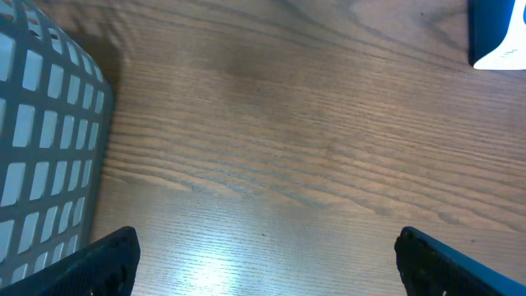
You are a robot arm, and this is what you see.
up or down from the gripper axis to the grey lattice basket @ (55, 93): Up.
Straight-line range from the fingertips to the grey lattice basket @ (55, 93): 19.0 cm.
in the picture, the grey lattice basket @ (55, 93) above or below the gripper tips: Above.
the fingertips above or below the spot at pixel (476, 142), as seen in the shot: Below.
